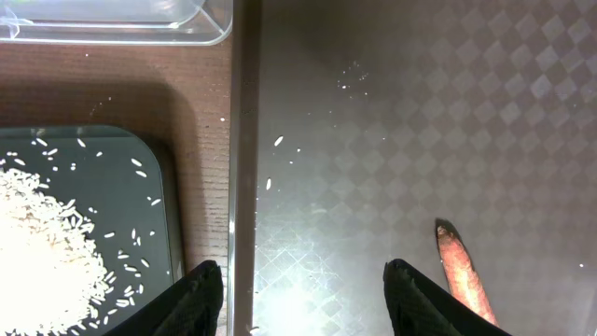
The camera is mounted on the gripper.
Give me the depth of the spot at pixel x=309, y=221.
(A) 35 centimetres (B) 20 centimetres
B
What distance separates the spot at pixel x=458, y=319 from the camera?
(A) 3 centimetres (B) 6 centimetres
B
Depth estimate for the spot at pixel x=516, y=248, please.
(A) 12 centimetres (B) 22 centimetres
B
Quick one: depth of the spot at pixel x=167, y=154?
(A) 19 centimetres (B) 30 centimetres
A
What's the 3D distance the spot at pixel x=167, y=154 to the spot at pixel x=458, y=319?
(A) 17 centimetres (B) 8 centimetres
A
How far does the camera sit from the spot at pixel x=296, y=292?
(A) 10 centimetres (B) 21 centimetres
B
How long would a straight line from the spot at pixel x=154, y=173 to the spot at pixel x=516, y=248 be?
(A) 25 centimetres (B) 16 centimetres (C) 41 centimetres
A
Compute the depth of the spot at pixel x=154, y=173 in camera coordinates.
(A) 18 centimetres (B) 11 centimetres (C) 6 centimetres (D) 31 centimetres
A
